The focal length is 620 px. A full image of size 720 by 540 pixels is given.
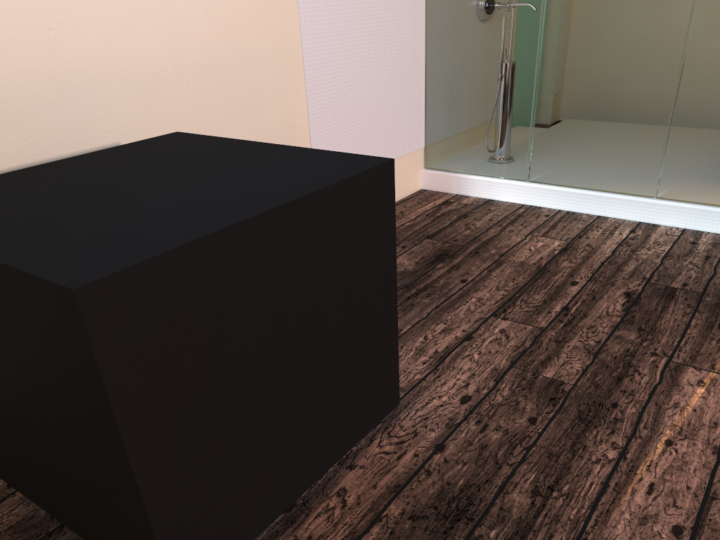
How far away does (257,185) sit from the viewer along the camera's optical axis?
4.46 ft

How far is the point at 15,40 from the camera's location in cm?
180

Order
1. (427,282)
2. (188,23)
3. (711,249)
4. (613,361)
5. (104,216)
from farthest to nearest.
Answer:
(711,249) → (427,282) → (188,23) → (613,361) → (104,216)

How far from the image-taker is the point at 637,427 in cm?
178

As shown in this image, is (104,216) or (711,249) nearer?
(104,216)

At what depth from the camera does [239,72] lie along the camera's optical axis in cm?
251

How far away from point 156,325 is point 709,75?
283 centimetres

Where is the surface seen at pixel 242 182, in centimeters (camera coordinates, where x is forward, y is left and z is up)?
(139, 26, 25)

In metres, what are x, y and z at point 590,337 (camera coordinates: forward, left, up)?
(2.23, -0.82, -0.15)

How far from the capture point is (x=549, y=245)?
3.02 m

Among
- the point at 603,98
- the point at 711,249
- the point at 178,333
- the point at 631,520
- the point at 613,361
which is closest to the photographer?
the point at 178,333

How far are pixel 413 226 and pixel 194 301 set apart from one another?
2.34 metres

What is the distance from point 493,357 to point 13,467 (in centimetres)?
147

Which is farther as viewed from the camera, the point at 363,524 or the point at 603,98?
the point at 603,98

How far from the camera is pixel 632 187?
3233 mm

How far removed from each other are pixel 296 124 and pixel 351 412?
162 centimetres

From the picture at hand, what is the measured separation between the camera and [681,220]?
10.3 feet

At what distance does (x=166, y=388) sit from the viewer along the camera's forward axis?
111cm

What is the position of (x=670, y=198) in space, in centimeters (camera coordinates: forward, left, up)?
(315, -157, 49)

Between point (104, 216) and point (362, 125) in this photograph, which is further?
point (362, 125)

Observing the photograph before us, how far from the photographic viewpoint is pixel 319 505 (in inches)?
62.0

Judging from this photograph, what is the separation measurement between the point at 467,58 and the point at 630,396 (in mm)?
2257

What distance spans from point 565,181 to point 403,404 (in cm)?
204
